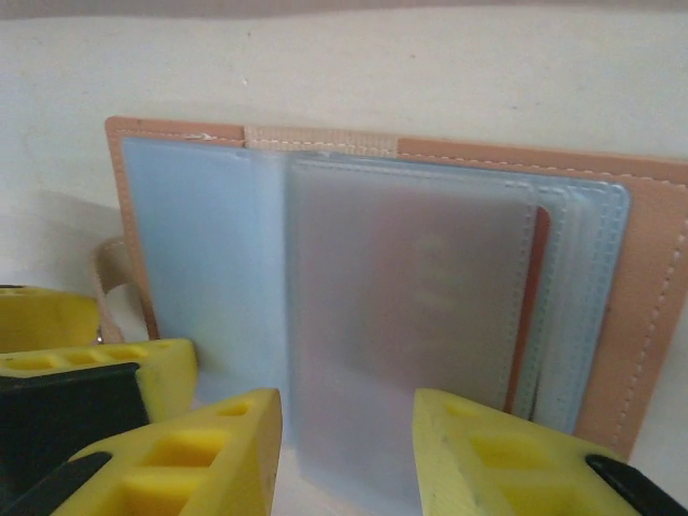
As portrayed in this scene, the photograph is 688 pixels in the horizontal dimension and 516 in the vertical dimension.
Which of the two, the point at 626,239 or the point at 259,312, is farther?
the point at 259,312

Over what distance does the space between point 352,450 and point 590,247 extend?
92 mm

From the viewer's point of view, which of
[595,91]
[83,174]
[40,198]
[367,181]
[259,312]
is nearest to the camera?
[595,91]

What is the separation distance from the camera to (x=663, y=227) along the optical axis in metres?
0.08

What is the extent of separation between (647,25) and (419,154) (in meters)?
0.04

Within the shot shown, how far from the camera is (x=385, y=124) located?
0.325 ft

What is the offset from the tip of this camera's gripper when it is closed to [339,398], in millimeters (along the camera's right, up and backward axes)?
(-2, -9, -33)

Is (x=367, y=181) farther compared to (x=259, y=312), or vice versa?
(x=259, y=312)

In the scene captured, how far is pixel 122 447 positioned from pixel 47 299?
0.491 feet

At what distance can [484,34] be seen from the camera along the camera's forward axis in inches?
3.29

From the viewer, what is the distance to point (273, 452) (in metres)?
0.09

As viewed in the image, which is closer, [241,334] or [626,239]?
[626,239]

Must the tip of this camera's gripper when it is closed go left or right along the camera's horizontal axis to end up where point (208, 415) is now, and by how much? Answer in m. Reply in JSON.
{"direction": "left", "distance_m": 0.026}

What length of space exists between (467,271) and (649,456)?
0.184ft

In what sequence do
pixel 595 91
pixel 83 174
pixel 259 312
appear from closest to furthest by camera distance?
pixel 595 91 < pixel 259 312 < pixel 83 174

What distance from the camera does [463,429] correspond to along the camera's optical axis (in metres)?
0.07

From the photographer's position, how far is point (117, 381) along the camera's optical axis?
10.7 centimetres

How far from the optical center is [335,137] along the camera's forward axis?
0.347ft

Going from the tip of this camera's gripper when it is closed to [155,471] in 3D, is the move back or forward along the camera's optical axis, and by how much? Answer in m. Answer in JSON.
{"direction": "back", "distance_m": 0.035}

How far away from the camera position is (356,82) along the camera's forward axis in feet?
0.33

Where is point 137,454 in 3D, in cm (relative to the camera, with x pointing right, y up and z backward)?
(-3.1, -3.0, -6.3)

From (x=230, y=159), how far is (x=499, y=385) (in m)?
0.09

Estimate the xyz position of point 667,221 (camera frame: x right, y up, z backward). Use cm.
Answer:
(5.9, 0.6, -7.5)

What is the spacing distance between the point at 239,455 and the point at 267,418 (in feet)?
0.05

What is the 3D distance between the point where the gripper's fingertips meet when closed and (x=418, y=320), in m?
0.03

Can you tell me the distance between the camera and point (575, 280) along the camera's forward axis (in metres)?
0.08

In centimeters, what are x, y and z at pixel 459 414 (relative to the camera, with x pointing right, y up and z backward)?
(2.2, -2.9, -7.9)
